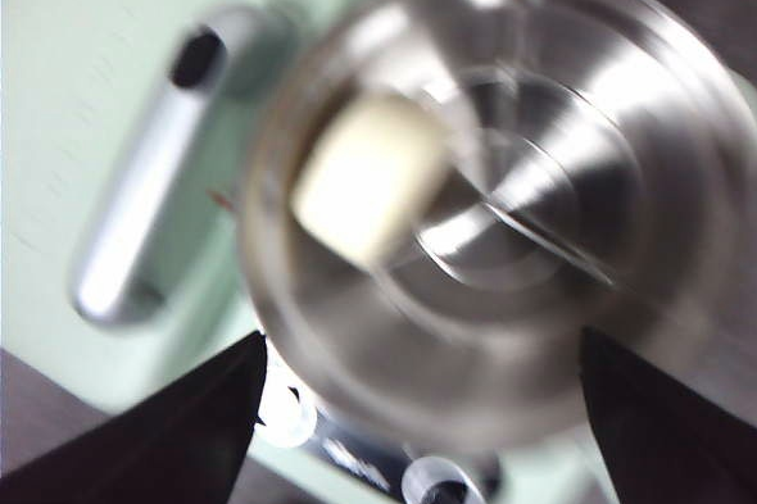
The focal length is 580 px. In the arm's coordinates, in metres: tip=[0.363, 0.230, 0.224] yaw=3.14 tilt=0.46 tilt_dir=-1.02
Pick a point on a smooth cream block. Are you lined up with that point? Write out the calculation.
Smooth cream block: pixel (375, 169)
Where the gripper would land: (486, 292)
Offset right in the picture ≈ -0.029 m
Offset up in the picture ≈ 0.043 m
Picture right, in the arm's axes = (cos(yaw), sin(yaw)) = (cos(3.14), sin(3.14)) = (-1.000, 0.002)
Picture up, in the arm's axes = (-sin(yaw), cos(yaw)) = (-0.002, -1.000)
Move = offset right * picture right + offset up * picture up = -0.029 * (-1.000, 0.002) + 0.043 * (-0.002, -1.000) = (0.029, -0.043) m
Goal = tip + move = (0.363, 0.230) + (0.029, -0.043) = (0.392, 0.187) m
Length of the move = sqrt(0.029^2 + (-0.043)^2) = 0.052 m
Lined up (within 0.02 m)? 0.052 >= 0.02, so no
